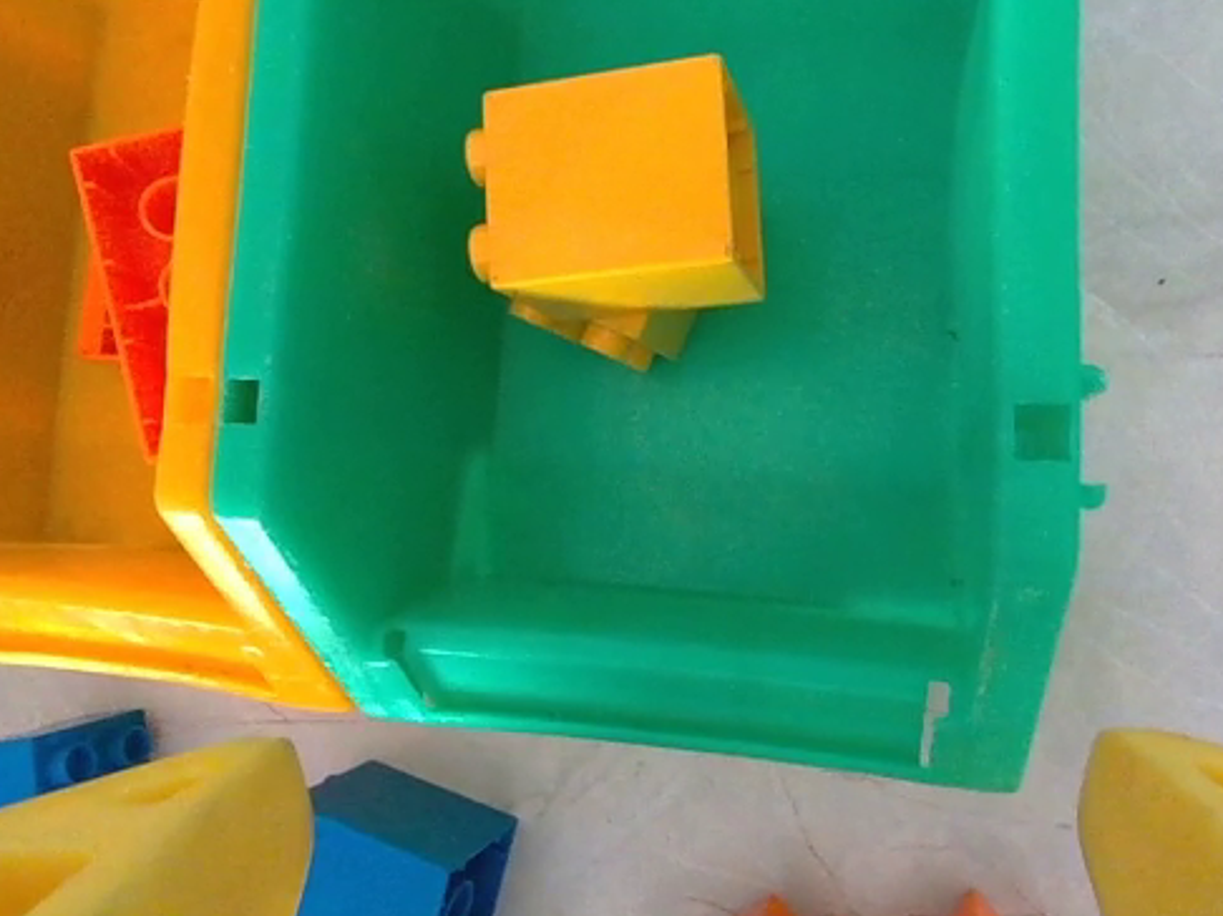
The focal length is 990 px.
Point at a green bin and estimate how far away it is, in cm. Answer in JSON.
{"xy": [791, 547], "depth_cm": 20.0}
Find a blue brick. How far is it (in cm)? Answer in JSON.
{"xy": [18, 768], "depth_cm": 21.3}
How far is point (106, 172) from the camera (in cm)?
19.2
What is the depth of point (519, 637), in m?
0.169
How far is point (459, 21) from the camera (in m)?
0.195
